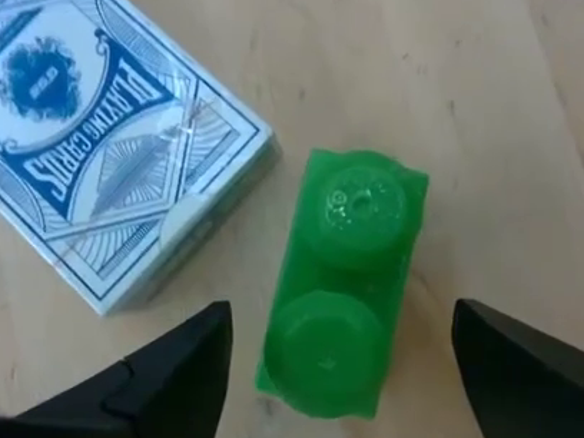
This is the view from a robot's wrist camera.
Okay, and how long is the brick? Measure in cm. Digits only. 5.5
Estimate the brick's real width, not how big it looks in the image. Measure in cm. Digits only. 2.7
what is distance of the brick to the camera
Measure in cm. Digits only. 9.2
